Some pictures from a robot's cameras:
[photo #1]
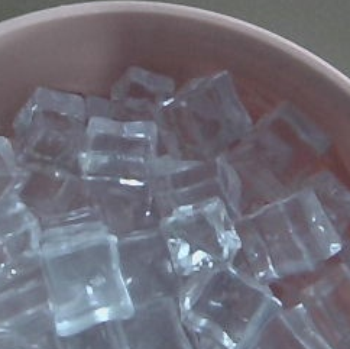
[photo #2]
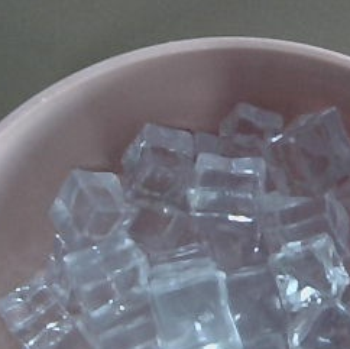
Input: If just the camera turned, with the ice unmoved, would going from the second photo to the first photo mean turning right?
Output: yes
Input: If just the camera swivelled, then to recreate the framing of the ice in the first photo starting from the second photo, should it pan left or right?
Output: right
